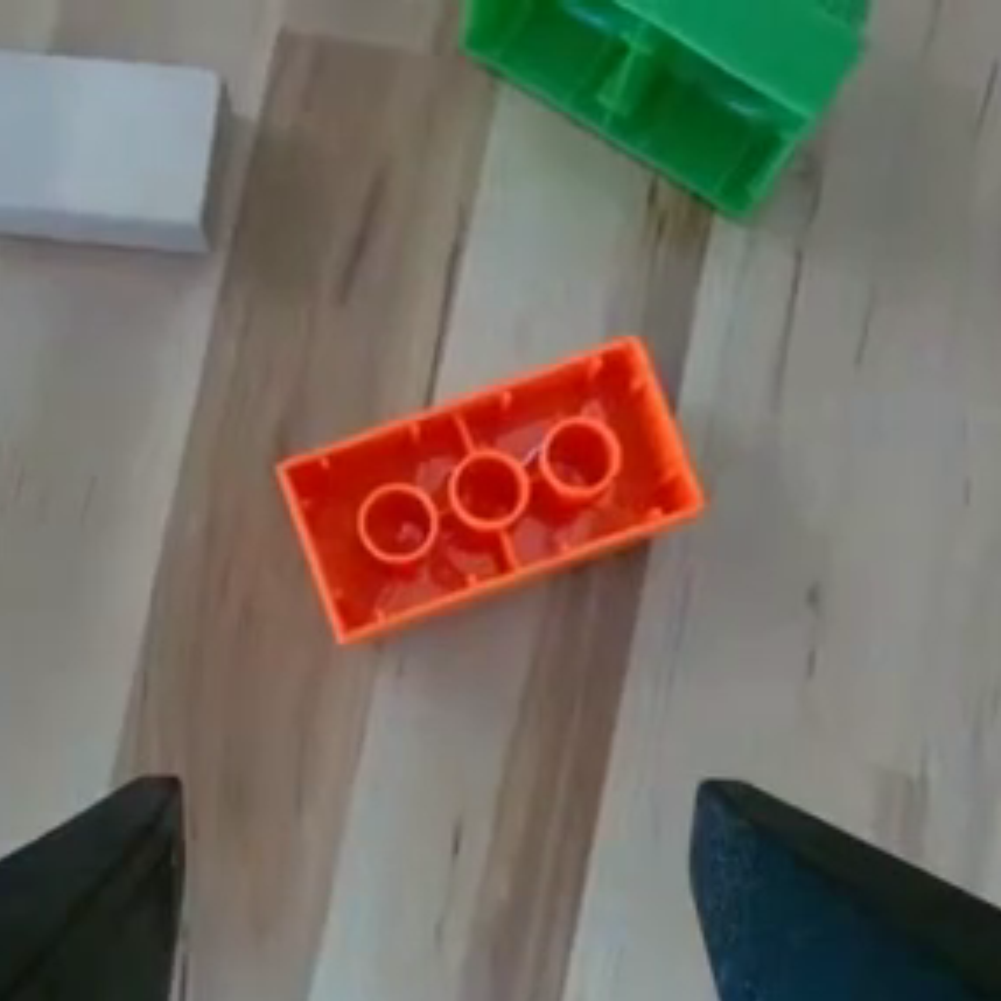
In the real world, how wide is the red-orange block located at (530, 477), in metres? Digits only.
0.032
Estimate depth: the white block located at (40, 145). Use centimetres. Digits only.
20.2
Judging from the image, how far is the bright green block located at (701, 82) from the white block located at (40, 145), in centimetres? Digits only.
11.6
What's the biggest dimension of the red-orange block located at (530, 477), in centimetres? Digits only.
6.4
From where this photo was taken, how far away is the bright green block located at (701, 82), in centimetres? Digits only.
19.2
